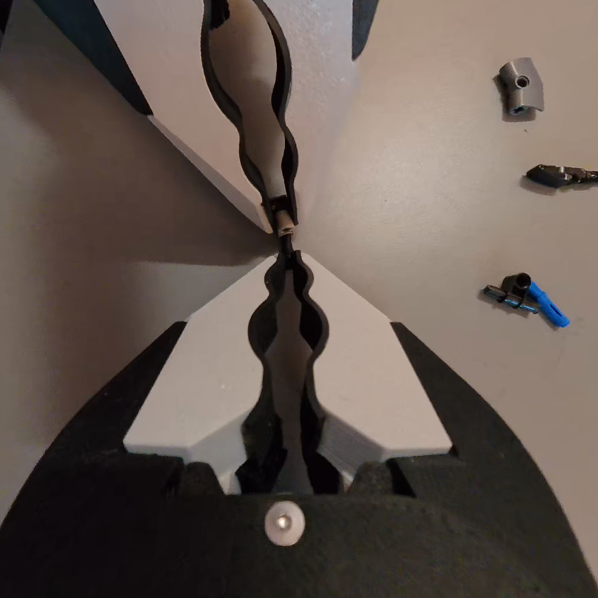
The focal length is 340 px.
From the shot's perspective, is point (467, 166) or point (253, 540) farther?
point (467, 166)

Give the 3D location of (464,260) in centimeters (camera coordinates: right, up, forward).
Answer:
(7.6, 1.8, 15.9)

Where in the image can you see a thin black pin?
[286,245]

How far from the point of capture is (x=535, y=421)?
0.503 ft

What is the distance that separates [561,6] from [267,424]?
0.245 meters

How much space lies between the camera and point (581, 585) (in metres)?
0.050

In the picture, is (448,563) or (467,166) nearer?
(448,563)

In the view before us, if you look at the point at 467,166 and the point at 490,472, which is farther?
the point at 467,166

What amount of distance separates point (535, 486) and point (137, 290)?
0.152 m

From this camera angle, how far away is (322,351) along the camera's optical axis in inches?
3.36

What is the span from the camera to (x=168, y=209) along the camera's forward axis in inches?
6.17

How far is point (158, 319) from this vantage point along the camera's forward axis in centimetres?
15.2

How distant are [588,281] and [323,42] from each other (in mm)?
156

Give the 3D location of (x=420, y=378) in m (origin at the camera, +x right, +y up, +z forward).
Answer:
(0.027, -0.018, 0.079)

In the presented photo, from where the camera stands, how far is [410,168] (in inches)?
6.40

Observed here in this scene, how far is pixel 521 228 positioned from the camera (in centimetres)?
16.2

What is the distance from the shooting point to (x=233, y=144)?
10.6cm

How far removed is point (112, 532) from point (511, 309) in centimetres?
16.7
